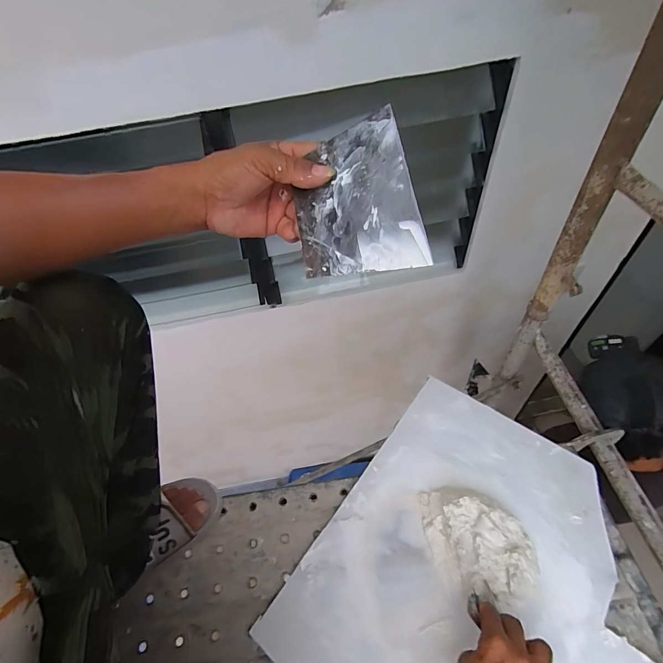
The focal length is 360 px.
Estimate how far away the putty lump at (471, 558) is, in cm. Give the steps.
Endpoints: (470, 490), (470, 614)
True size ≈ 16.7 cm
Size in the image = 614 - 490 = 124 px
Distance from the camera = focal length × true size / size in the image = 360 × 16.7 / 124 = 48.5 cm
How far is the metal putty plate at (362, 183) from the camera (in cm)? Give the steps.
Endpoints: (387, 103), (429, 266)
True size ≈ 13.7 cm
Size in the image = √((429 - 387)² + (266 - 103)²) = 168 px
Distance from the camera = focal length × true size / size in the image = 360 × 13.7 / 168 = 29.4 cm
